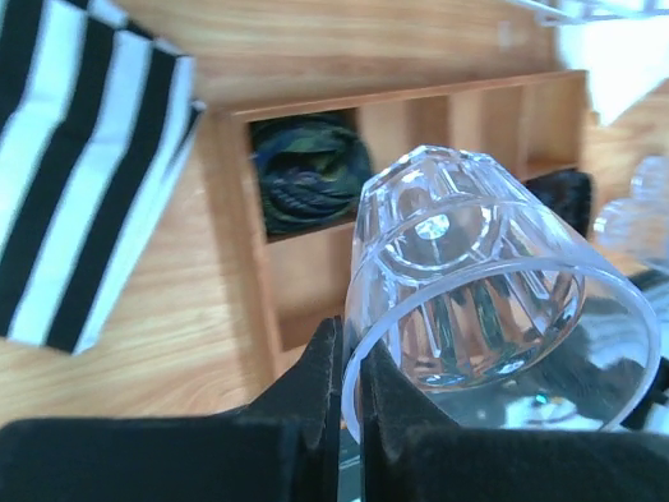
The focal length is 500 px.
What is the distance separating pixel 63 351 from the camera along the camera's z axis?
0.319 meters

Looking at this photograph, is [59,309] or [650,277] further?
[650,277]

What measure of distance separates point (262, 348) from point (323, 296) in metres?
0.072

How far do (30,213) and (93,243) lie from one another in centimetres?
3.8

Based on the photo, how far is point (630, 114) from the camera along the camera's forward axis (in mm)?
585

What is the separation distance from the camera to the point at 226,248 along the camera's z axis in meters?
0.373

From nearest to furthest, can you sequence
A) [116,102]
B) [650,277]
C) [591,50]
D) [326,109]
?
[116,102], [326,109], [591,50], [650,277]

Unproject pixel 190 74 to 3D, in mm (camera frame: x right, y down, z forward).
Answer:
(-89, -109, 316)

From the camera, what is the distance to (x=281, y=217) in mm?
336

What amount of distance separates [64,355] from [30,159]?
129mm

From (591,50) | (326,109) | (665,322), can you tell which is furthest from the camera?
(665,322)

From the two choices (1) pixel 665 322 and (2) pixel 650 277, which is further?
(1) pixel 665 322

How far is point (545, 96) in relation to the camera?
49.1 cm

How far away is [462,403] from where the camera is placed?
0.541 ft

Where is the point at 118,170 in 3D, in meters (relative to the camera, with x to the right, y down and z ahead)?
(-0.133, -0.049, 0.313)

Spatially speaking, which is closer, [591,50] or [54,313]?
[54,313]

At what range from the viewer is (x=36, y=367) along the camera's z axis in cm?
32.7

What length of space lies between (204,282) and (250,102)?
134 millimetres

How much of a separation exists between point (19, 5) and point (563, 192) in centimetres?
41.9

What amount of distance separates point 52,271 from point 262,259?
0.127m

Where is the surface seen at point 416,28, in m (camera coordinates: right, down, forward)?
(0.067, -0.181, 0.409)

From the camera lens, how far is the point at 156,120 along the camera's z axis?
31.4 centimetres

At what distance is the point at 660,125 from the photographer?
0.625 meters
